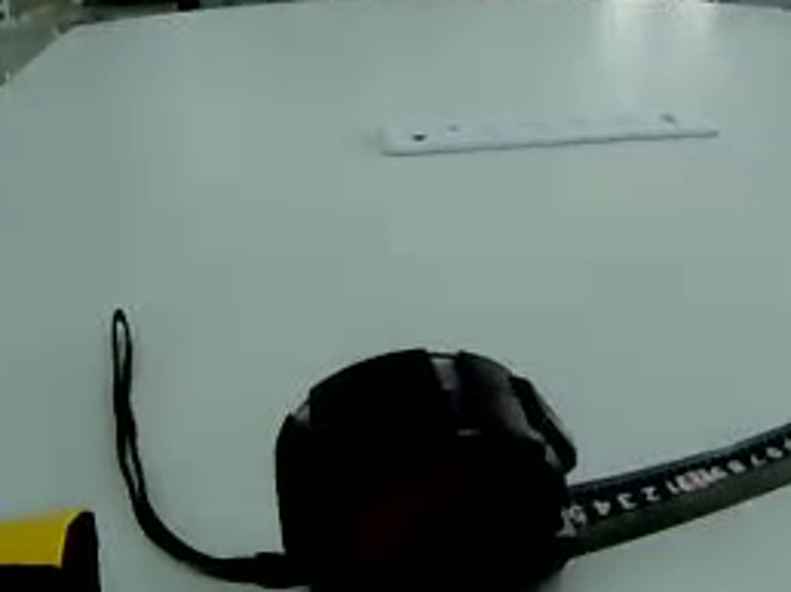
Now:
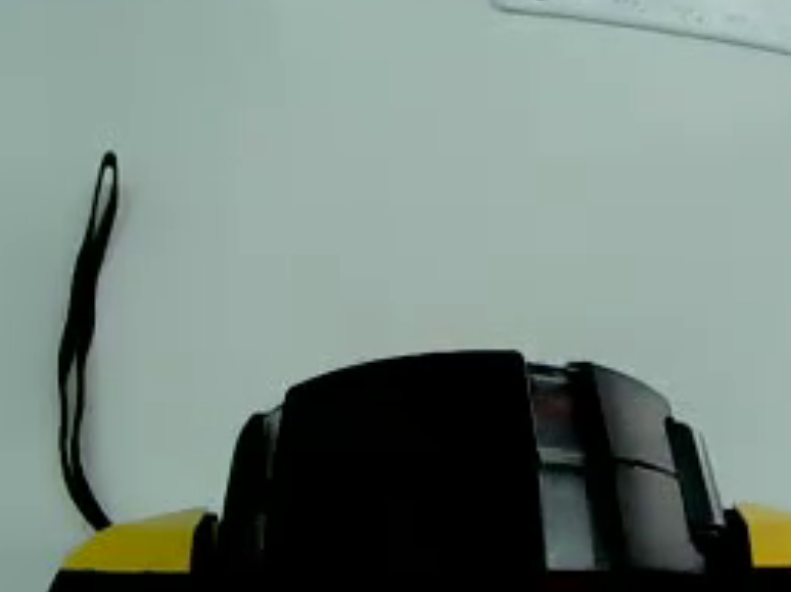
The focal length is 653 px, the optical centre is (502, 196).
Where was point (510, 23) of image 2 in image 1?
[399, 164]
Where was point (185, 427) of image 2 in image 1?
[222, 482]
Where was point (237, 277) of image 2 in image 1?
[235, 381]
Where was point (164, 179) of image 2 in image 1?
[162, 323]
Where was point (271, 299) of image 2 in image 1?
[263, 391]
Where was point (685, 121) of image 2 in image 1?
[549, 213]
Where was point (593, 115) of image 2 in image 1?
[475, 223]
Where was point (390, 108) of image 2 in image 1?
[320, 246]
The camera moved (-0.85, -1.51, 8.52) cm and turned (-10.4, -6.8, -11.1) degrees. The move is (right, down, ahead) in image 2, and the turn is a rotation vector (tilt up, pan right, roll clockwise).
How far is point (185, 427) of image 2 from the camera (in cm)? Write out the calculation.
Same point in image 1: (222, 482)
Lens distortion: too large to triangulate
Estimated depth ≈ 15.2 cm
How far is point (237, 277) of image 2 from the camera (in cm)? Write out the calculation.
Same point in image 1: (235, 381)
Lens distortion: too large to triangulate
Estimated depth ≈ 19.4 cm
